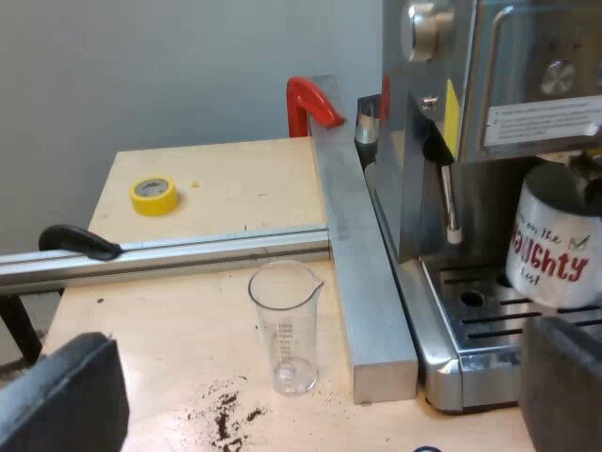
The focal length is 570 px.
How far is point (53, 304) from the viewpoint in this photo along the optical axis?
647 mm

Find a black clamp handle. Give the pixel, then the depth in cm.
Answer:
[80,242], 61.4 cm

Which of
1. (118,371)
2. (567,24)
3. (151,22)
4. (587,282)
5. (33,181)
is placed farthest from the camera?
(33,181)

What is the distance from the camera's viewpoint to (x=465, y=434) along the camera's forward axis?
45.3 centimetres

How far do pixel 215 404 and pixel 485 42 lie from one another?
356 mm

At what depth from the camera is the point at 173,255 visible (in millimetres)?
612

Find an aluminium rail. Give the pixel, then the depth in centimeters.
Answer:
(207, 247), 62.0 centimeters

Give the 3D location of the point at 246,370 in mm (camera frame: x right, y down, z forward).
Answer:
(-56, 118, 517)

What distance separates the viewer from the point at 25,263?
24.52 inches

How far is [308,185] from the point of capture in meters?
0.74

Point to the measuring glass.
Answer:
[285, 325]

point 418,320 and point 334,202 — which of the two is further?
point 334,202

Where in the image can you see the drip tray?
(470, 325)

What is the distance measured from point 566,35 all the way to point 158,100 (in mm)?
757

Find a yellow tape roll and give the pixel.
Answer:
[153, 195]

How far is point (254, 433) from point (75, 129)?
0.69 metres

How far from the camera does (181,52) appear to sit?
35.19 inches

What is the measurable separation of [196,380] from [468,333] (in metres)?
0.24

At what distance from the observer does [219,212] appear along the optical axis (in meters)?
0.71

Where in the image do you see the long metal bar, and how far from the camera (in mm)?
(362, 272), 532 mm

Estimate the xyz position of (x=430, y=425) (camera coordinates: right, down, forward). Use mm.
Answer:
(98, 149, 461)

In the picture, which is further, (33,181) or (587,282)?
(33,181)

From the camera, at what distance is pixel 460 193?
49.2cm
